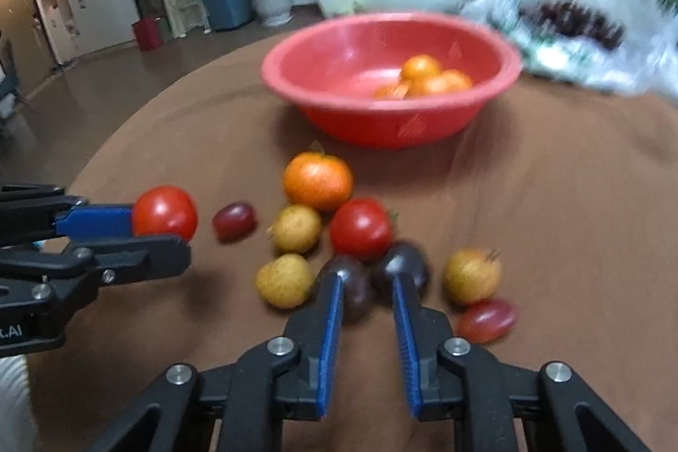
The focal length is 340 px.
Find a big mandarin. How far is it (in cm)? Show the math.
Pixel: (317, 179)
Edges: (284, 170), (351, 191)
Size in pixels = sqrt((351 - 284)^2 + (191 - 170)^2) = 70 px
Physical size: about 4.0 cm
Distance = focal length * physical size / size in pixels = 340 * 4.0 / 70 = 19.4 cm
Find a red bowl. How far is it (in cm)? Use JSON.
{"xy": [329, 68], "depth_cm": 29.9}
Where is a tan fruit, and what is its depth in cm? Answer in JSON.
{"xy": [283, 281], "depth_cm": 14.7}
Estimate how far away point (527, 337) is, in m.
0.136
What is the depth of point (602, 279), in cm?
15.0
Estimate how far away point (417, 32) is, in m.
0.302
